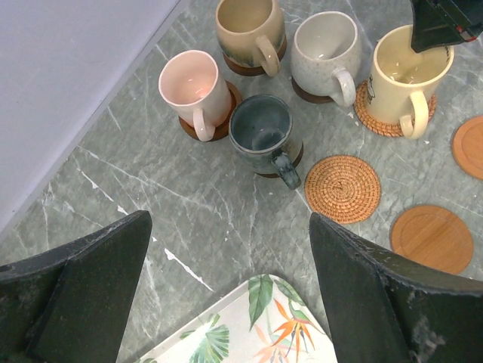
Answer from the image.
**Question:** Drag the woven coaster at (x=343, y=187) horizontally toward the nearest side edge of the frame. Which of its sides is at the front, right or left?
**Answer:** Right.

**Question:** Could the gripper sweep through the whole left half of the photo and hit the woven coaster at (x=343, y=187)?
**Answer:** No.

